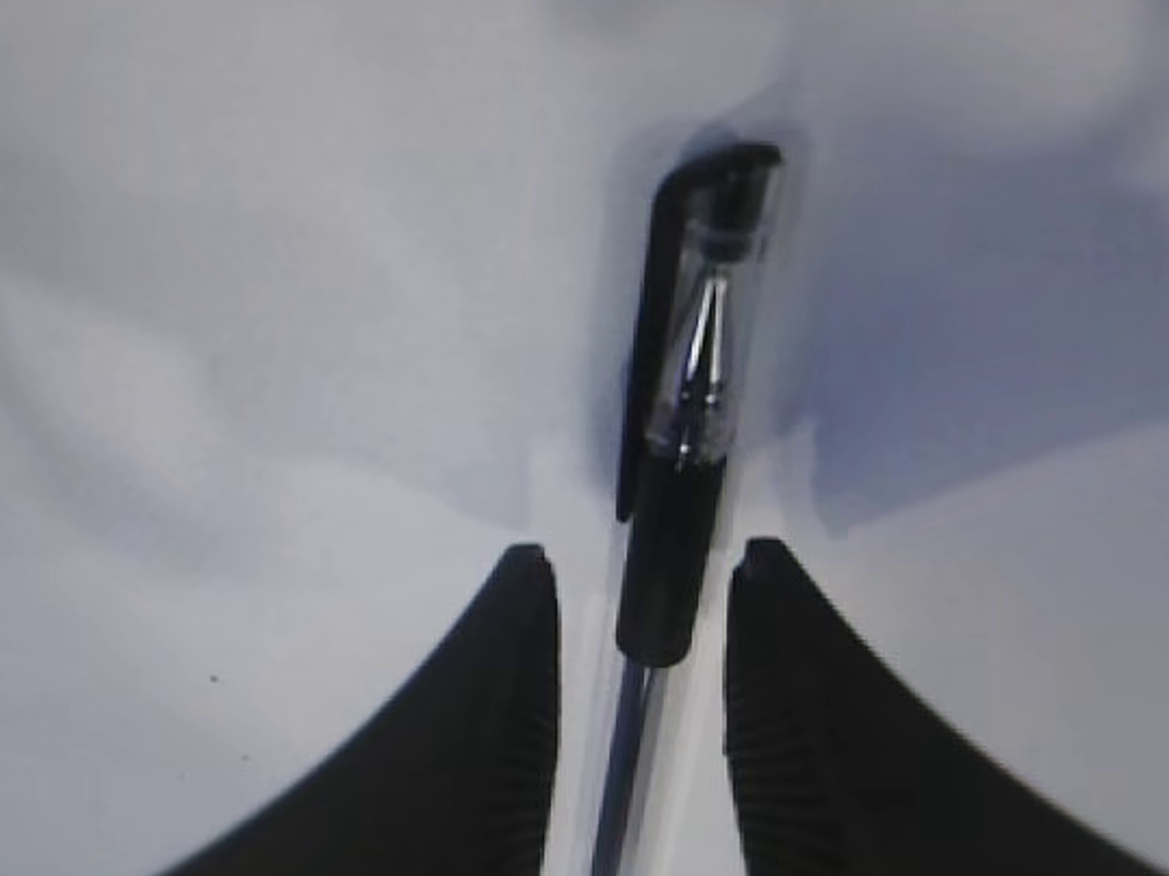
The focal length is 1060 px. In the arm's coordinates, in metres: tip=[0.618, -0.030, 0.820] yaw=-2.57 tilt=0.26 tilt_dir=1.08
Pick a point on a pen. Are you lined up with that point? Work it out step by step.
Pen: at (714, 204)
Where the gripper would land: (651, 515)
Gap right in the picture ≈ 0.005 m
Gap up in the picture ≈ 0.039 m
Picture right, in the arm's axes = (cos(yaw), sin(yaw)) = (cos(-2.57), sin(-2.57)) = (-0.841, -0.541)
Picture up, in the arm's axes = (-sin(yaw), cos(yaw)) = (0.541, -0.841)
Move = gap right × picture right + gap up × picture up = 0.005 × (-0.841, -0.541) + 0.039 × (0.541, -0.841) = (0.017, -0.036) m
Target = tip + move = (0.618, -0.030) + (0.017, -0.036) = (0.635, -0.066) m
Distance to move = √(0.017² + (-0.036)²) = 0.040 m
Lined up (within 0.02 m)? 0.040 ≥ 0.02, so no
